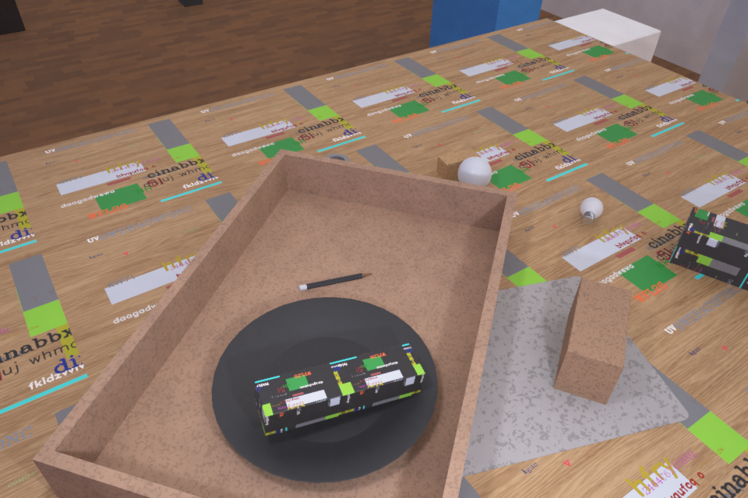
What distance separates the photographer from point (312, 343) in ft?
2.55

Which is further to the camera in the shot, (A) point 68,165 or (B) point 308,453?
(A) point 68,165

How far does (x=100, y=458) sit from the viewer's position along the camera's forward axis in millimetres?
652

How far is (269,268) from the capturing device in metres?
0.89

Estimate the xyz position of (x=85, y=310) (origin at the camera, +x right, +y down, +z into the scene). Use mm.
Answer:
(-399, 84, 821)

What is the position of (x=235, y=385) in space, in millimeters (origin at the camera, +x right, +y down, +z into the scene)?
(-166, 164, 713)

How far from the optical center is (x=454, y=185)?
3.088 feet

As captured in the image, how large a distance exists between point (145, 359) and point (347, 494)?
11.25 inches

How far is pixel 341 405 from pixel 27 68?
2963 millimetres

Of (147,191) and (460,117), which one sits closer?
(147,191)

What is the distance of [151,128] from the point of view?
1197 mm

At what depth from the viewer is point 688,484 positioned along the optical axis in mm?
650

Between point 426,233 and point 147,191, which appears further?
point 147,191

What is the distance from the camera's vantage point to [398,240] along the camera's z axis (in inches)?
37.33

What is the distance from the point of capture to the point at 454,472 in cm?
57.3

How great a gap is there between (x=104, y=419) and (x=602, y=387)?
1.870 feet

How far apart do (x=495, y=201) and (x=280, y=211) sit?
35.4cm
